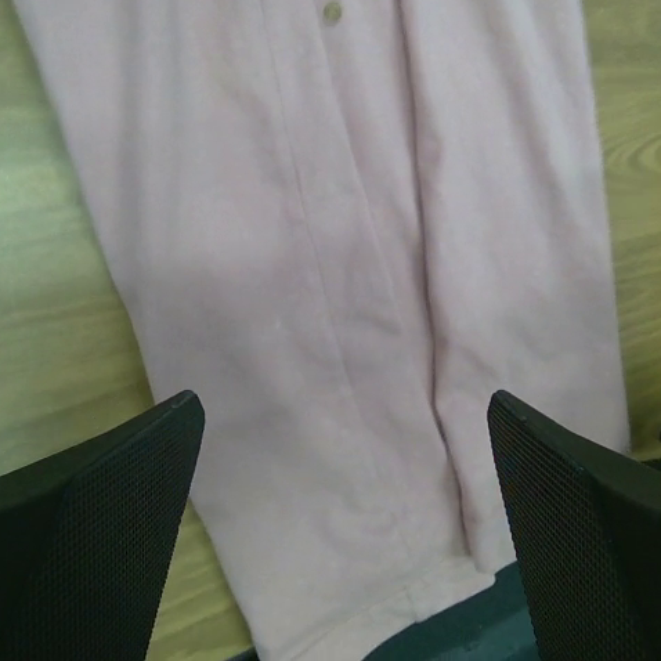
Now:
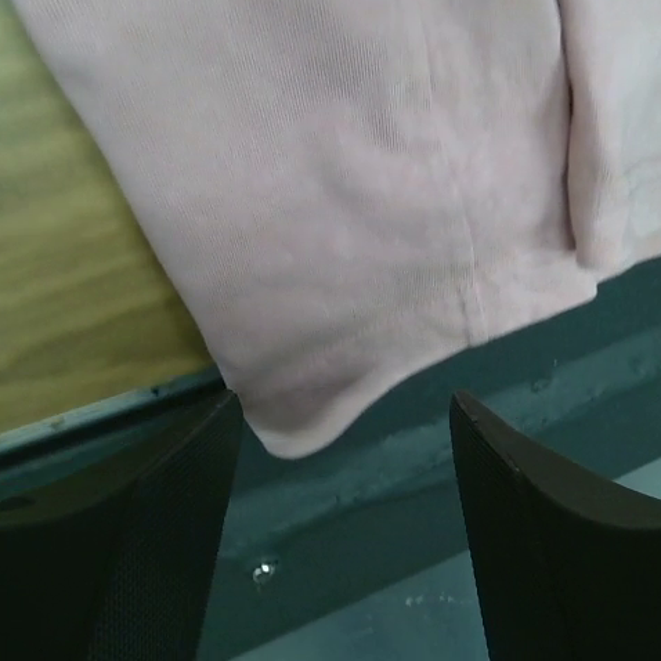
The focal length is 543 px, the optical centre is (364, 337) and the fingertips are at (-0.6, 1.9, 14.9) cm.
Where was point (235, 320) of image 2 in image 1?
[271, 621]
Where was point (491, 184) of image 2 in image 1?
[417, 524]
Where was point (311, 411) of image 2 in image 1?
out of view
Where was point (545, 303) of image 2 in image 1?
[462, 590]
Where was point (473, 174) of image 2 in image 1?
[406, 520]
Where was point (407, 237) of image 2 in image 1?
[370, 561]
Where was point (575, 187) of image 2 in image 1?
[466, 523]
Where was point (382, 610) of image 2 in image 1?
out of view
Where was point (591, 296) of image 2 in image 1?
[492, 583]
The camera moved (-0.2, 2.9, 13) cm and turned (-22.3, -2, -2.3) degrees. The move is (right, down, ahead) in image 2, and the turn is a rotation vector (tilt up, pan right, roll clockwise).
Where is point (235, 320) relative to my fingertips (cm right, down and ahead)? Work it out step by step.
In image 1: (271, 621)
Lens distortion: small
Corrected for the turn = (271, 621) rotated by (22.3, 2, 2.3) degrees = (294, 384)
Shift in y = 384 − 320 = 64 px
Pixels from centre = 384 − 337 = 47 px
Depth = (focal length × move down − pixels from centre × move ahead) / shift = (543 × 2.9 − 47 × 13) / 64 = (1574.7 − 611) / 64 = 963.7 / 64 = 15.1 cm
Right of the camera = (x − centre x) × depth / focal length = (235 − 364) × 15.1 / 543 = -3.6 cm
Down from the camera = (y − centre y) × depth / focal length = (320 − 337) × 15.1 / 543 = -0.5 cm
From the fingertips = (right, down, depth) − fingertips = (-3.6, -0.5, 15.1) − (-0.6, 1.9, 14.9) = (-3.0, -2.4, 0.2) cm
Between the fingers? no
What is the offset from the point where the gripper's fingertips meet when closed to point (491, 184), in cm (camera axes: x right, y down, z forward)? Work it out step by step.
In image 1: (417, 524)
Lens distortion: small
Corrected for the turn = (417, 524) rotated by (22.3, 2, 2.3) degrees = (430, 308)
Shift in y = 308 − 184 = 124 px
Pixels from centre = 308 − 337 = -29 px
Depth = (focal length × move down − pixels from centre × move ahead) / shift = (543 × 2.9 − (-29) × 13) / 124 = (1574.7 − (-377)) / 124 = 1951.7 / 124 = 15.7 cm
Right of the camera = (x − centre x) × depth / focal length = (491 − 364) × 15.7 / 543 = 3.7 cm
Down from the camera = (y − centre y) × depth / focal length = (184 − 337) × 15.7 / 543 = -4.4 cm
From the fingertips = (right, down, depth) − fingertips = (3.7, -4.4, 15.7) − (-0.6, 1.9, 14.9) = (4.3, -6.3, 0.8) cm
Between the fingers? no
